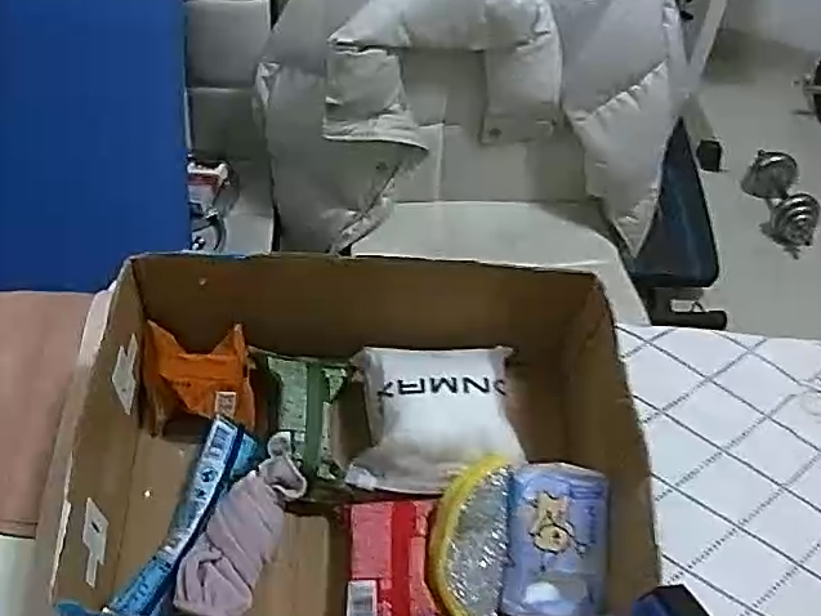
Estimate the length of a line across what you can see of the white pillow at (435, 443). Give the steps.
Actual span: about 9.9 cm
Opposite edges: (435, 351), (435, 494)
Apparent span = 494 - 351 = 143 px
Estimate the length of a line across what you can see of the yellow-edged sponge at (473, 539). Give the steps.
Actual span: about 5.0 cm
Opposite edges: (429, 533), (507, 545)
Apparent span = sqrt((507 - 429)^2 + (545 - 533)^2) = 79 px
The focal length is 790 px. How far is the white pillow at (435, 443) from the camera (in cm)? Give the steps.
Distance from the camera = focal length * actual span / apparent span = 790 * 9.9 / 143 = 54.7 cm
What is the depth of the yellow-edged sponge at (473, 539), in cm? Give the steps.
Distance from the camera = focal length * actual span / apparent span = 790 * 5.0 / 79 = 50.0 cm
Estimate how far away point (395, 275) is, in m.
0.537
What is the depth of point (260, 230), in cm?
111.0
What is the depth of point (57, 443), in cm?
57.3
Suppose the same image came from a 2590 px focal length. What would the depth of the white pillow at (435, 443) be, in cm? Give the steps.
Distance from the camera = focal length * actual span / apparent span = 2590 * 9.9 / 143 = 179.3 cm
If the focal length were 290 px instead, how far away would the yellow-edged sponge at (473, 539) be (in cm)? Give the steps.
Distance from the camera = focal length * actual span / apparent span = 290 * 5.0 / 79 = 18.4 cm
